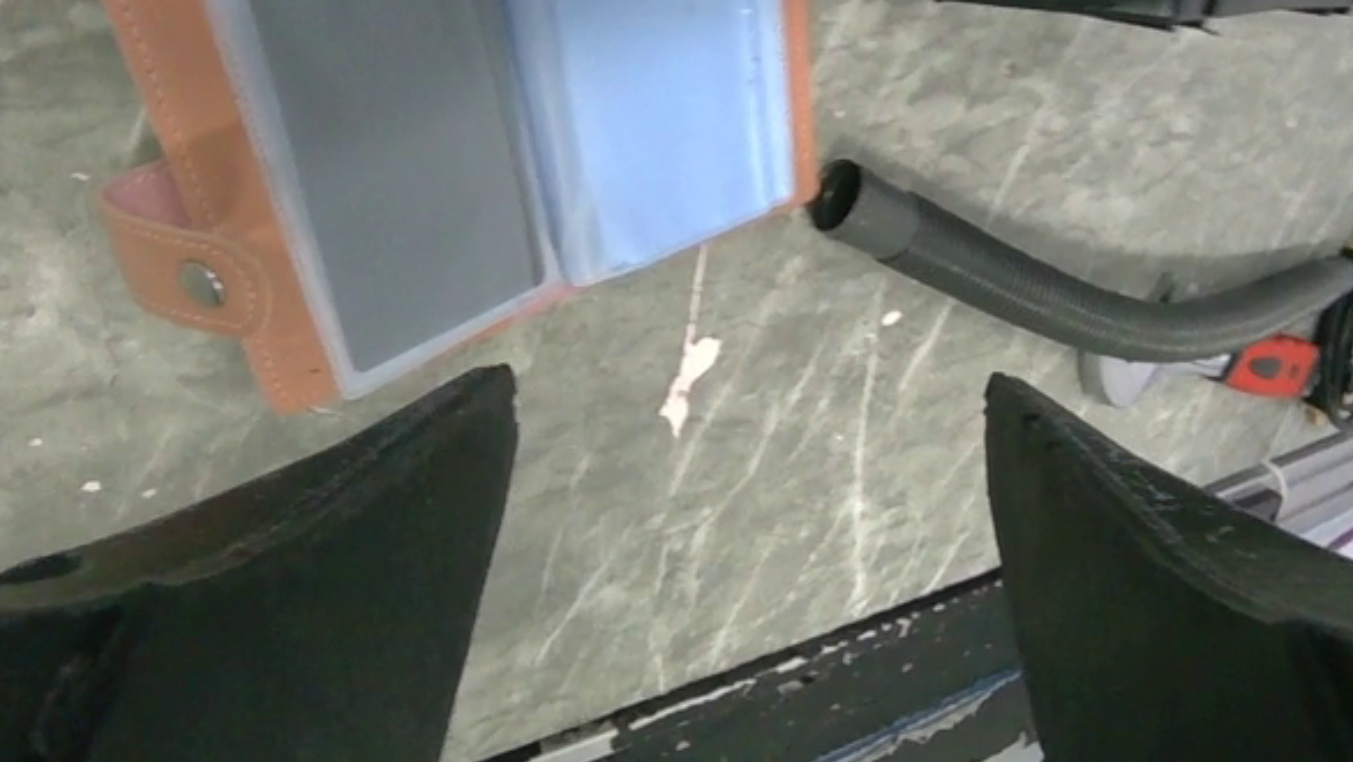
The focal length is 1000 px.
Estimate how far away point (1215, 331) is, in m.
0.428
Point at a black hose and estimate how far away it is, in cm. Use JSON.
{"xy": [873, 215], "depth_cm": 29.6}
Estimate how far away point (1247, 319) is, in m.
0.453
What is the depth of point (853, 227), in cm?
29.5
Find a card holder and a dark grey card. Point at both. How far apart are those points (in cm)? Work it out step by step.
Card holder: at (474, 70), depth ~ 21.4 cm
Dark grey card: at (377, 24), depth ~ 20.4 cm
Difference in the image plane ~ 1.8 cm
Depth difference = 21.4 - 20.4 = 1.0 cm
Straight-line distance = sqrt(difference in the image plane**2 + depth difference**2) = sqrt(1.8**2 + 1.0**2) = 2.1 cm
